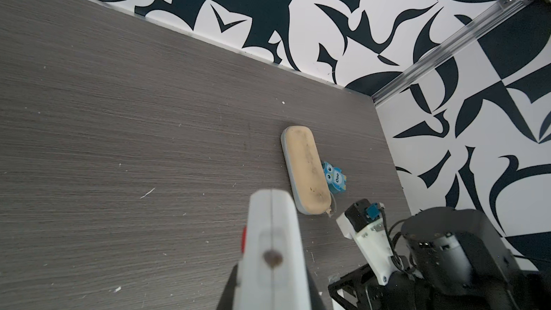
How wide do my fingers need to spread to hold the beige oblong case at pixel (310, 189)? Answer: 73 mm.
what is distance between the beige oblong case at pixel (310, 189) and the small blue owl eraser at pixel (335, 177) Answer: 116 mm.
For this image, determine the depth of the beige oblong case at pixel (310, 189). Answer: 461 mm.
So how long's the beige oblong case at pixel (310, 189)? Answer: 176 mm.
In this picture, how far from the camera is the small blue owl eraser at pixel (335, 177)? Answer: 549 mm.
